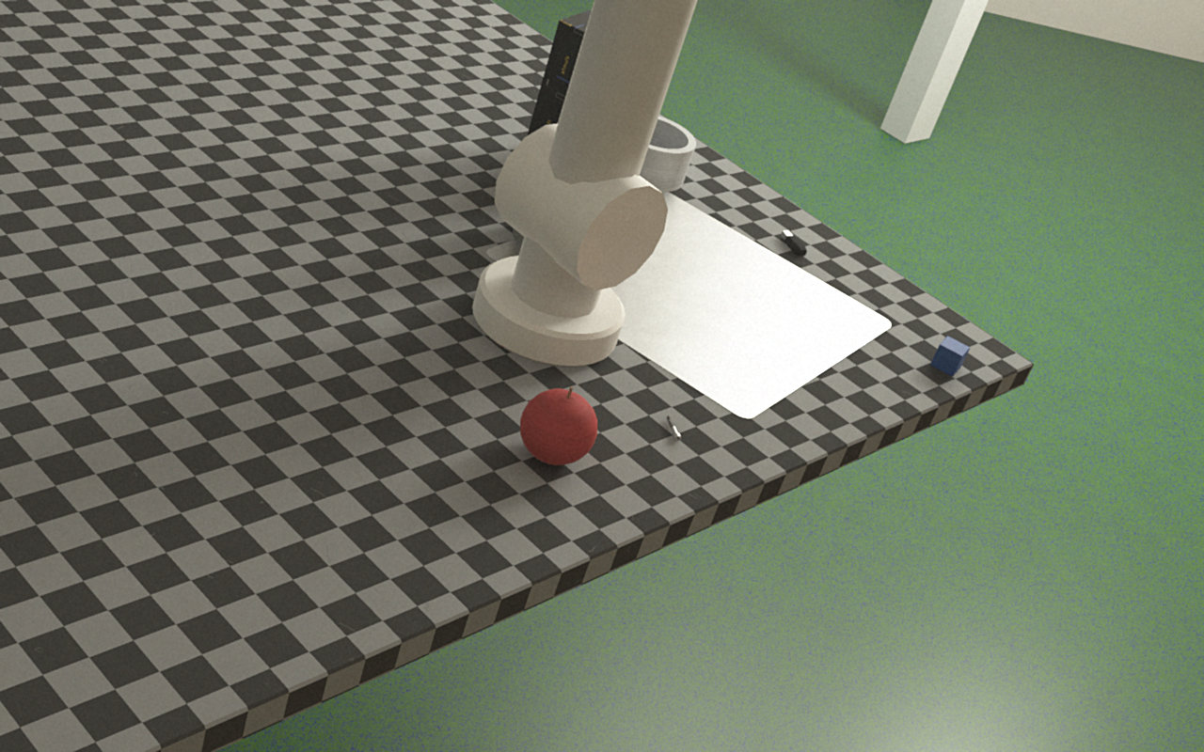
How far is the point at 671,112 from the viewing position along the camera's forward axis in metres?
3.609

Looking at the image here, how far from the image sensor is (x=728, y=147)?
3.534 m

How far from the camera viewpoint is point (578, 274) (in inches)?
51.35

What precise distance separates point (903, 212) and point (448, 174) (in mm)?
2074

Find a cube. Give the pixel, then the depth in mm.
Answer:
(950, 356), 1540 mm

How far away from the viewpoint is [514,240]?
1529 mm

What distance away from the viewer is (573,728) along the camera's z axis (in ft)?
6.288

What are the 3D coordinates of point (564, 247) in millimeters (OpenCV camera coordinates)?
(-31, -106, 1299)

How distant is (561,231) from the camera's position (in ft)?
4.250

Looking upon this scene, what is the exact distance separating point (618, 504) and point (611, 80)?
1.101ft

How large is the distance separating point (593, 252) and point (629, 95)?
134mm

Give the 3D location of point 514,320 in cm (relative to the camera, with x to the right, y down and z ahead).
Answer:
(-7.5, -4.8, 134.3)

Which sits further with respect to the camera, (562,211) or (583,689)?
(583,689)

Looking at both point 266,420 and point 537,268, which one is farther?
point 537,268

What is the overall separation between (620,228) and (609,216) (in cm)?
2.3

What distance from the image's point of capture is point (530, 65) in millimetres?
1905

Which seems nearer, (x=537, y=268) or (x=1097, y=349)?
(x=537, y=268)

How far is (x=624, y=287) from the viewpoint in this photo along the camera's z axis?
4.960ft
